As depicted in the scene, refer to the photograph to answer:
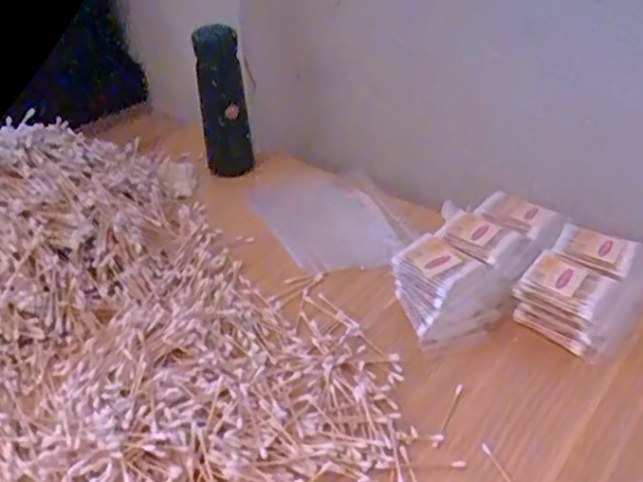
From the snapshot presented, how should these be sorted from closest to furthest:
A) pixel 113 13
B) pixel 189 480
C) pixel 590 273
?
pixel 189 480
pixel 590 273
pixel 113 13

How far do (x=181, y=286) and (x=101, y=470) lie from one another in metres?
0.214

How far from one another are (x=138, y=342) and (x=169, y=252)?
0.144 meters

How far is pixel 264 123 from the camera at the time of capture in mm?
974

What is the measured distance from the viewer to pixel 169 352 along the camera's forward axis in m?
0.582

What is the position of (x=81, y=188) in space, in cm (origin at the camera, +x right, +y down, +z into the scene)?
(-25.6, -5.6, 68.7)

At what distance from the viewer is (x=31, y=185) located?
66.3 centimetres

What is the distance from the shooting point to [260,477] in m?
0.485

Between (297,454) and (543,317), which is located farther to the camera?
(543,317)

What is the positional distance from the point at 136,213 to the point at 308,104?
318mm

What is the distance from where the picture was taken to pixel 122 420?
0.507 m

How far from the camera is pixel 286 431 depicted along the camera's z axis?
0.512 meters

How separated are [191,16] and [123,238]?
40.5 centimetres

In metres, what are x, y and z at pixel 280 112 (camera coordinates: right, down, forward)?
(-0.060, -0.188, 0.942)

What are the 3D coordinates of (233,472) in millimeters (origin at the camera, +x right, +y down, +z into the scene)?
(-65, 172, 480)

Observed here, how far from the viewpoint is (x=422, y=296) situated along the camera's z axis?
589 millimetres

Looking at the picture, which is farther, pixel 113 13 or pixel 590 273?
pixel 113 13

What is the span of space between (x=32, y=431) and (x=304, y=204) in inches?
14.98

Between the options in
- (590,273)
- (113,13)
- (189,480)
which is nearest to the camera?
(189,480)

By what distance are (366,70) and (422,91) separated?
0.086 m

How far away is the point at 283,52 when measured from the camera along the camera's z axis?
0.866 meters

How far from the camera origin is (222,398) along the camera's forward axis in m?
0.544
